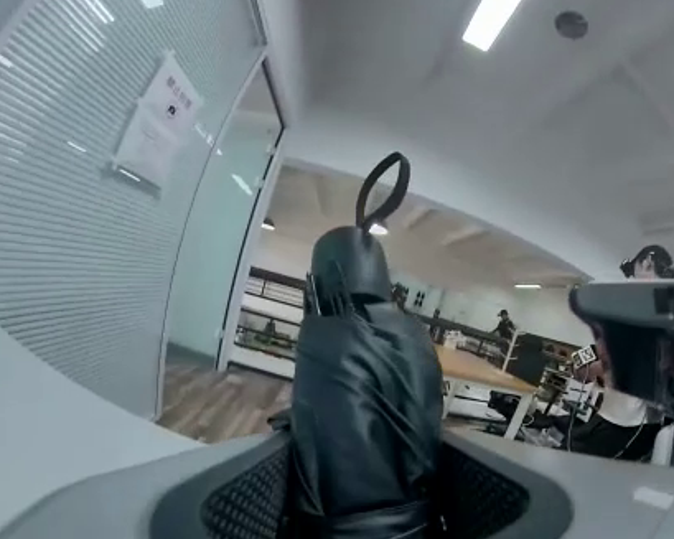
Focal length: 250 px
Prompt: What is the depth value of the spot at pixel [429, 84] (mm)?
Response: 2490 millimeters.

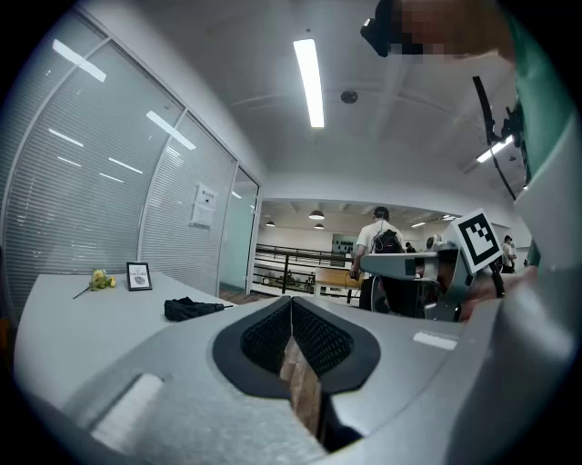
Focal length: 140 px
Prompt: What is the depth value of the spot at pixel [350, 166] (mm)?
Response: 2712 millimeters.

